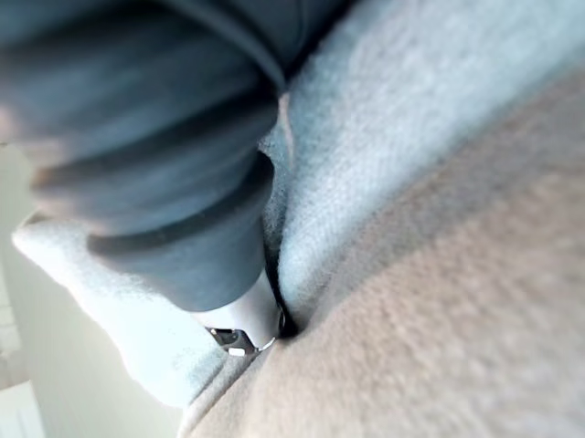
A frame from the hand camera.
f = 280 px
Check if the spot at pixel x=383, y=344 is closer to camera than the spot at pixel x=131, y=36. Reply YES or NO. NO
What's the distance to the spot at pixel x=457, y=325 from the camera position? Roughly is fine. 0.07 meters
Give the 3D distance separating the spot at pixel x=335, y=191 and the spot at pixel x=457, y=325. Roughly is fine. 0.05 meters
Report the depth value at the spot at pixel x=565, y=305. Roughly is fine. 0.06 meters
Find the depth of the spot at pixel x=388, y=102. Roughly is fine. 0.06 meters
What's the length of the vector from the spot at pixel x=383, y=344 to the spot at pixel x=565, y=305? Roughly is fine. 0.04 meters
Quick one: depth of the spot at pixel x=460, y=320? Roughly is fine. 0.07 meters
